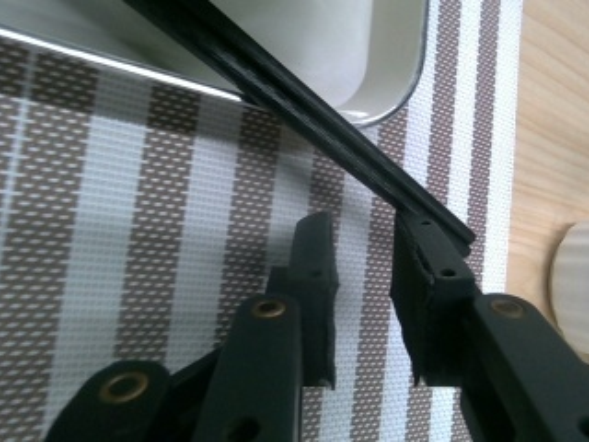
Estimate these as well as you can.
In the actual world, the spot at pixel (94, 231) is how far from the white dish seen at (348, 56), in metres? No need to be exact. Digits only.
0.08
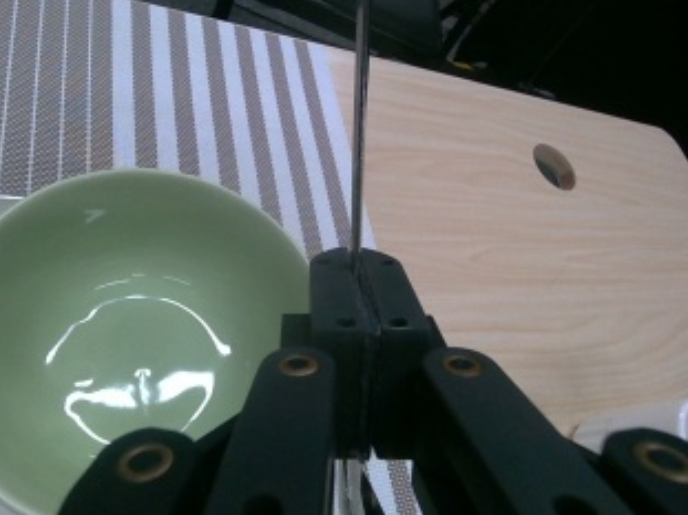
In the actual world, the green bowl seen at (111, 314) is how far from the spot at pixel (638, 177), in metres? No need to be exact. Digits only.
0.51
